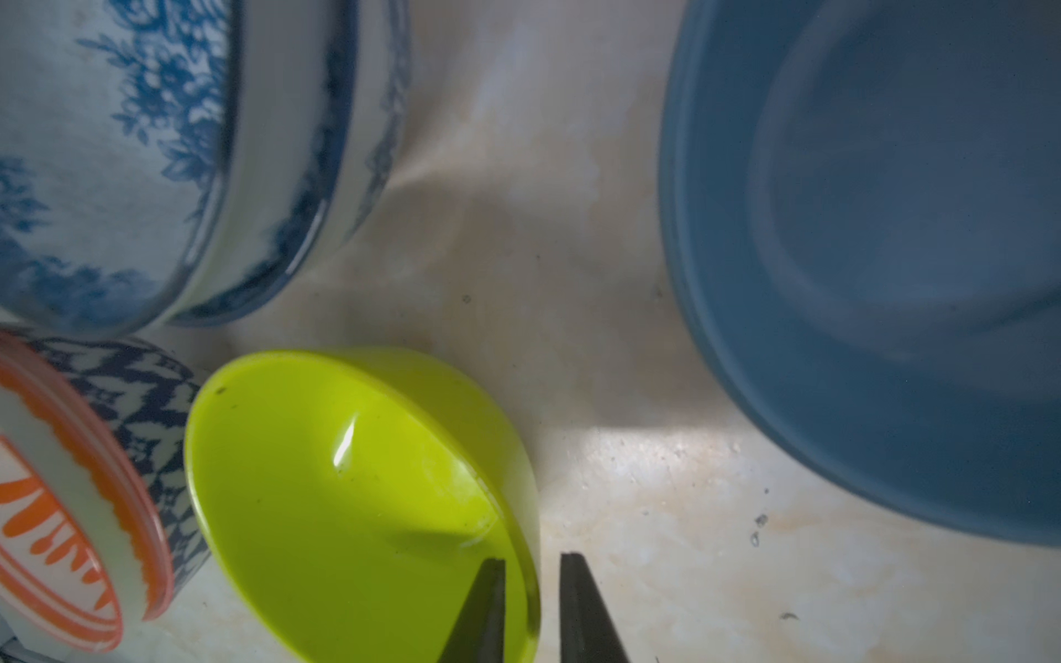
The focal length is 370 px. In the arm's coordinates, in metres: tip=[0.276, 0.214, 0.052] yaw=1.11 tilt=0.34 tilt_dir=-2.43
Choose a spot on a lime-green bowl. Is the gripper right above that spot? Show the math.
Lime-green bowl: pixel (344, 504)
Going straight down, the gripper lands at: (528, 558)
Error right in the image ≈ -0.083 m
Error up in the image ≈ -0.023 m (measured parallel to the ground, though from here the point appears above the landing spot)
Image right, in the arm's axes = (cos(yaw), sin(yaw)) = (cos(1.11), sin(1.11)) = (0.445, 0.896)
Image up, in the arm's axes = (-sin(yaw), cos(yaw)) = (-0.896, 0.445)
Move = error right × image right + error up × image up = -0.083 × (0.445, 0.896) + (-0.023) × (-0.896, 0.445) = (-0.016, -0.085) m
New position = tip + move = (0.276, 0.214) + (-0.016, -0.085) = (0.260, 0.129) m
Distance to move = √((-0.016)² + (-0.085)²) = 0.086 m
Lined up (within 0.02 m)? 0.086 ≥ 0.02, so no
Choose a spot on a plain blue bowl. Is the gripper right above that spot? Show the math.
Plain blue bowl: pixel (890, 258)
Going straight down, the gripper lands at: (528, 558)
Error right in the image ≈ 0.071 m
Error up in the image ≈ 0.070 m
Image right, in the arm's axes = (cos(yaw), sin(yaw)) = (cos(1.11), sin(1.11)) = (0.445, 0.896)
Image up, in the arm's axes = (-sin(yaw), cos(yaw)) = (-0.896, 0.445)
Move = error right × image right + error up × image up = 0.071 × (0.445, 0.896) + 0.070 × (-0.896, 0.445) = (-0.031, 0.095) m
New position = tip + move = (0.276, 0.214) + (-0.031, 0.095) = (0.245, 0.309) m
Distance to move = √((-0.031)² + 0.095²) = 0.100 m
Lined up (within 0.02 m)? 0.100 ≥ 0.02, so no
